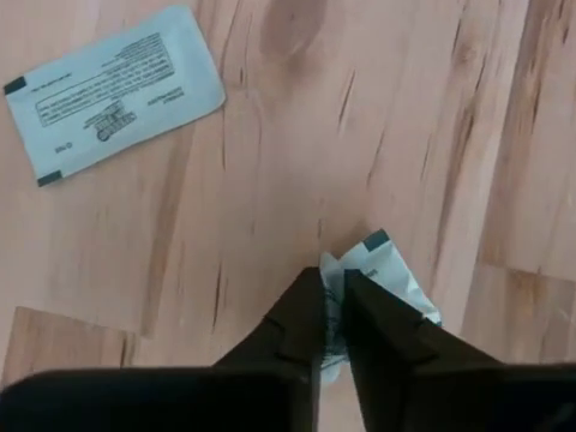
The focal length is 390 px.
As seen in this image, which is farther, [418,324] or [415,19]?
[415,19]

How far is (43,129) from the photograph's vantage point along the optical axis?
0.115 metres

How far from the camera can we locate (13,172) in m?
0.116

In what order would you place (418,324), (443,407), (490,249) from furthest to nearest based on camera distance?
(490,249) > (418,324) > (443,407)

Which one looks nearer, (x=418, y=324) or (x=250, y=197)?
(x=418, y=324)

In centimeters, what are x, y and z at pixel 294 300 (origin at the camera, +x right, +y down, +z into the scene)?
(0.1, 1.8, 8.3)

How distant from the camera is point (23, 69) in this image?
0.116 meters

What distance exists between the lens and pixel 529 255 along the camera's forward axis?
0.103 metres

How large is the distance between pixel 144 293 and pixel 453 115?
0.327 ft

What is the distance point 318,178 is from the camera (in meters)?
0.108

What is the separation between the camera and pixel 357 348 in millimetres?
85

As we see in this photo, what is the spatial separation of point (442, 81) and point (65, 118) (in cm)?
10.8

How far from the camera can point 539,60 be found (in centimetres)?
10.3

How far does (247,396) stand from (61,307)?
9.9 cm

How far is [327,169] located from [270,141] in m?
0.018

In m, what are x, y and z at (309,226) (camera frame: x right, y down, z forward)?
(0.006, 0.003, 0.108)

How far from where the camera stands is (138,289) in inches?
4.41
